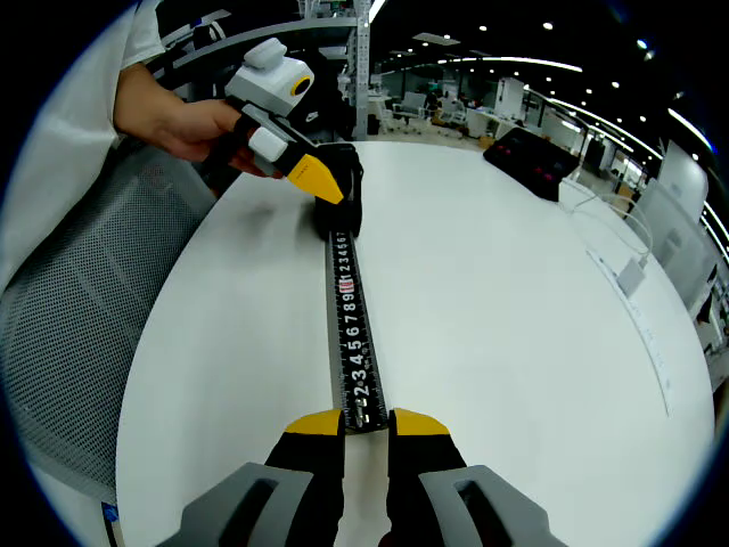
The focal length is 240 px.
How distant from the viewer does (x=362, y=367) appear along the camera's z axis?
139 mm

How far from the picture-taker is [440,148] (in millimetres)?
532

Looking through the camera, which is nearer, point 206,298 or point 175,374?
point 175,374

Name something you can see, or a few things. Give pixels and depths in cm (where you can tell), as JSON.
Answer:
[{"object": "black tape measure case", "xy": [352, 209], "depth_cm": 22.3}, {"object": "grey mesh chair", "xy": [80, 342]}, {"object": "dark tablet", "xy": [535, 160], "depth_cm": 38.1}]

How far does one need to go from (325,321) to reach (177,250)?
0.826 ft

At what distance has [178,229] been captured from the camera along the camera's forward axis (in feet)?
0.84

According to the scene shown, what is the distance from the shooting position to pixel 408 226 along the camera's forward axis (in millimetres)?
268

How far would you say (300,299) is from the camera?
0.19 m

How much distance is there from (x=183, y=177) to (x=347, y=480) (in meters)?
0.42

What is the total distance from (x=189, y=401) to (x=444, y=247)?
27.1 centimetres

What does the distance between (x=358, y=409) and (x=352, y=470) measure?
0.04m

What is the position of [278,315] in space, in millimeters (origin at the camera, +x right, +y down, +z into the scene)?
(-70, 21, 181)

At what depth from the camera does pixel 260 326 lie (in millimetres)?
172

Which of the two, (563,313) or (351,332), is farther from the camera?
(563,313)

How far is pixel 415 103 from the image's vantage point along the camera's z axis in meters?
3.78

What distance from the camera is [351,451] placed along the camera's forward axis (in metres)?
0.11

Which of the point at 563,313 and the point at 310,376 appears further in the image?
the point at 563,313

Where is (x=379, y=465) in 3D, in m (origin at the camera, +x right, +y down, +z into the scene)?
(0.007, 0.098, 0.107)
